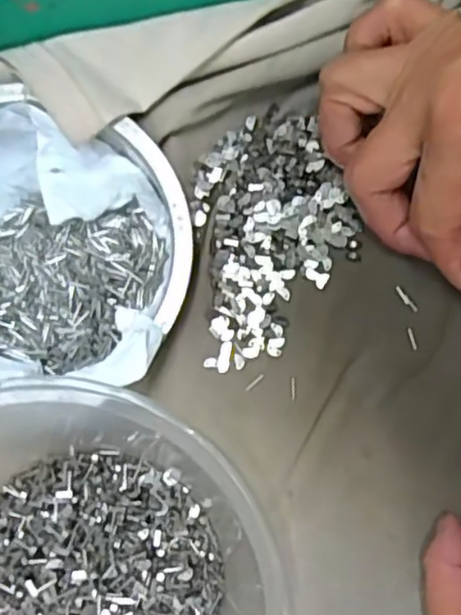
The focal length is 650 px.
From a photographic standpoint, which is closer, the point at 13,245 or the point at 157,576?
the point at 157,576

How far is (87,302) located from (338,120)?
12.2 cm

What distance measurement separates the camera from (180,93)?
26.8 centimetres

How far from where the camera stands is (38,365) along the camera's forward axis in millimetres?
262

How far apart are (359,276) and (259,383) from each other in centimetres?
6.1

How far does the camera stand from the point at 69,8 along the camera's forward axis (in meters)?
0.258

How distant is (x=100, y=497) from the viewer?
0.246 m

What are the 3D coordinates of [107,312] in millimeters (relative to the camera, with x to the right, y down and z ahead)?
(-50, 3, 267)

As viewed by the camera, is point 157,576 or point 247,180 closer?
point 157,576

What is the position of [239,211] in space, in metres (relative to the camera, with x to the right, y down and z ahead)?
(0.004, -0.038, 0.271)

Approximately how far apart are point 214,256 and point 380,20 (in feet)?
0.348

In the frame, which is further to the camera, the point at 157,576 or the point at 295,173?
the point at 295,173

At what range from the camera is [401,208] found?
25.4 cm

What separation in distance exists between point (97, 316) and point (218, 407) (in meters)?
0.062

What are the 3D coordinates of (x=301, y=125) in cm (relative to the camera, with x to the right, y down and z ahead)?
(3.0, -7.4, 27.8)

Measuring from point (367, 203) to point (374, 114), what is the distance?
0.033 metres

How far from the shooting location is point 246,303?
0.264 meters

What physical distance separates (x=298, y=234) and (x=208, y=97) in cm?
6.4

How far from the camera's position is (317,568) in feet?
0.784

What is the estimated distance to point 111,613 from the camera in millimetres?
227

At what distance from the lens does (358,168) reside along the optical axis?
0.250 metres
